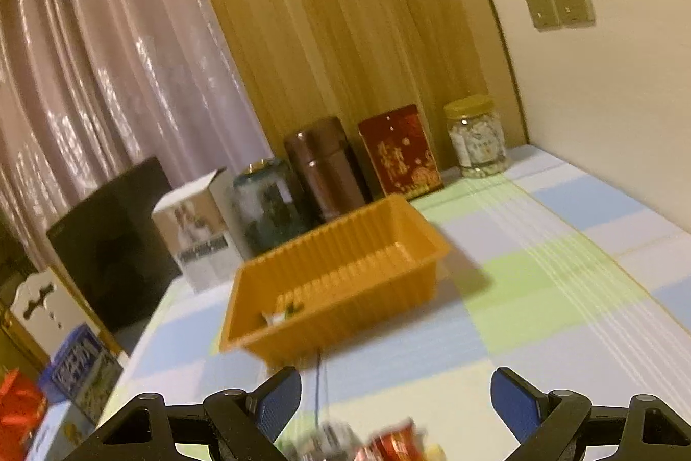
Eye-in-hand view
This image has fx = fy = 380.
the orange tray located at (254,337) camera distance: 38.1 centimeters
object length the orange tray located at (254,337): 28.3 centimeters
